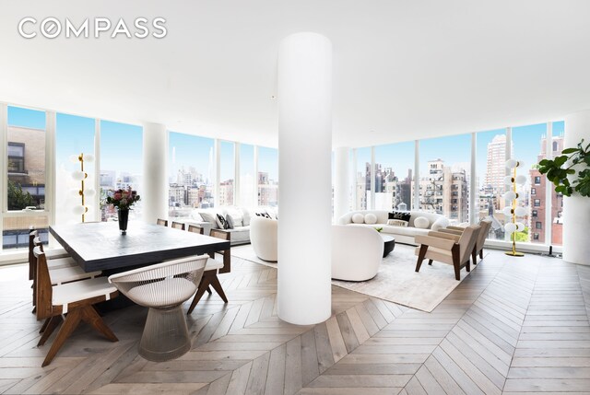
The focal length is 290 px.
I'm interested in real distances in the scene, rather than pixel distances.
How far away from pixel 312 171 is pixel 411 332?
5.40 ft

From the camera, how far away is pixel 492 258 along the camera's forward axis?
534 centimetres

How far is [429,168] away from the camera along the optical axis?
24.8ft

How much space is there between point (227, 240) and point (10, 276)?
11.4ft

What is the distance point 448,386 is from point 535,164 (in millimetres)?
5920

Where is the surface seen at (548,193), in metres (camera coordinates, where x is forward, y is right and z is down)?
(5.87, 5.18, -0.08)

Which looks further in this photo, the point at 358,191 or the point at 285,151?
the point at 358,191

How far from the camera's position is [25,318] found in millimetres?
2686

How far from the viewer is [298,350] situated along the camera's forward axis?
221cm

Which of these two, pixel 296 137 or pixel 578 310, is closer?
pixel 296 137

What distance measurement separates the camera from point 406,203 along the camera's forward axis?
26.1 ft

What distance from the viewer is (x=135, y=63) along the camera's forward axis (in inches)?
123

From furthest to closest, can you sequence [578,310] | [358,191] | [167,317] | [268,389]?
[358,191]
[578,310]
[167,317]
[268,389]

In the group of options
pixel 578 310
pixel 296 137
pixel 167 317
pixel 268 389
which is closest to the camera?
pixel 268 389

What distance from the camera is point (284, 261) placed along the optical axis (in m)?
2.67

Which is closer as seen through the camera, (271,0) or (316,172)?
(271,0)

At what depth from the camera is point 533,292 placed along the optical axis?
3.56 meters

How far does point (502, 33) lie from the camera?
249 centimetres

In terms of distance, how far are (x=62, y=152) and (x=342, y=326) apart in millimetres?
5823

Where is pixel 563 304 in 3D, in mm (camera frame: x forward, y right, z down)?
(3184, 2971, 1182)

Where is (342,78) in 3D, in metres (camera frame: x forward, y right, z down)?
(3.56, 0.59, -1.47)

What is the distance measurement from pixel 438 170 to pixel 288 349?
6.65 metres

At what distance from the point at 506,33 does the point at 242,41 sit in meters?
2.32
